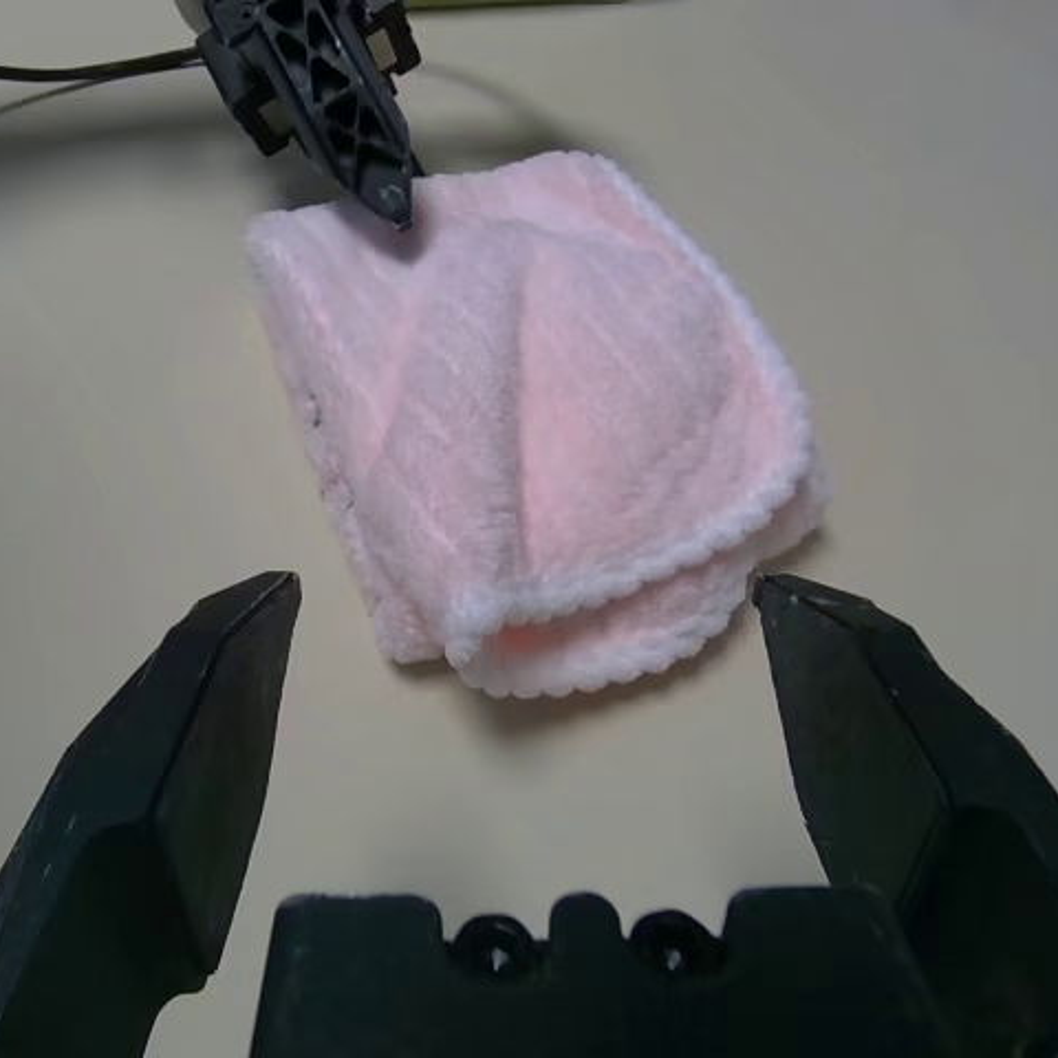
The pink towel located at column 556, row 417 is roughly 139 mm across.
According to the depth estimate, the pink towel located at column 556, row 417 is 233 mm from the camera.
